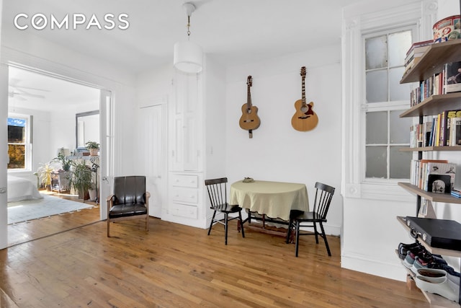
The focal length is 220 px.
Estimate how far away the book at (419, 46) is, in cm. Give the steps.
Endpoints: (406, 53), (433, 40)
Physical size: about 21.9 cm
Size in the image = sqrt((433 - 406)^2 + (53 - 40)^2) = 30 px
Distance = focal length * physical size / size in the image = 220 * 21.9 / 30 = 160.6 cm
